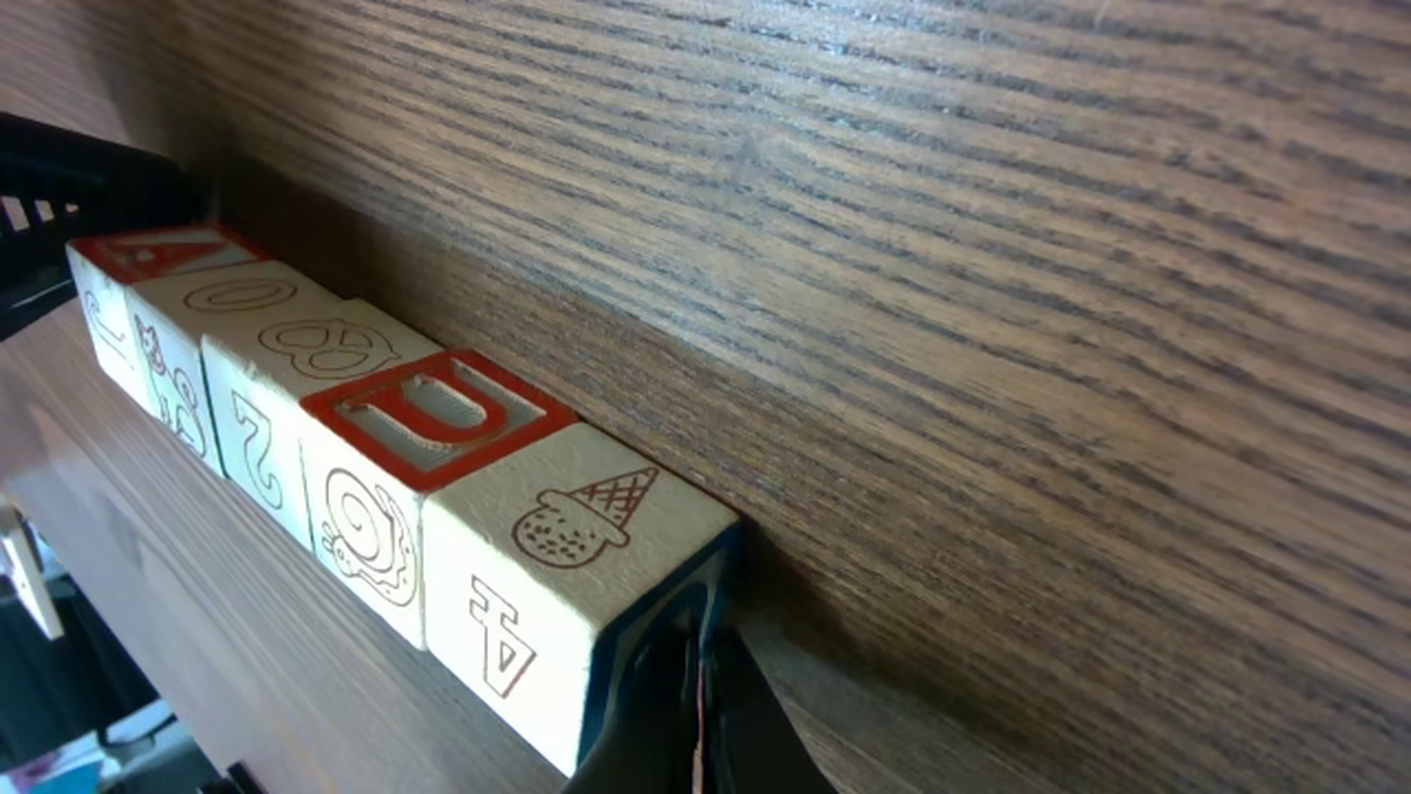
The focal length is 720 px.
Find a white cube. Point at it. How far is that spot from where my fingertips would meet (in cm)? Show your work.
Where the fingertips would meet: at (697, 657), depth: about 9.5 cm
White cube: at (281, 356), depth: about 11.3 cm
Forward = object depth - fingertip depth = 11.3 - 9.5 = 1.8 cm
Right of the fingertips: about -6.6 cm
Down from the fingertips: about -4.1 cm
Straight-line distance = sqrt(forward^2 + right^2 + down^2) = sqrt(1.8^2 + (-6.6)^2 + (-4.1)^2) = 8.0 cm
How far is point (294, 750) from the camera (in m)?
0.282
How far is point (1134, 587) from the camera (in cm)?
7.0
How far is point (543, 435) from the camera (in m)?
0.105
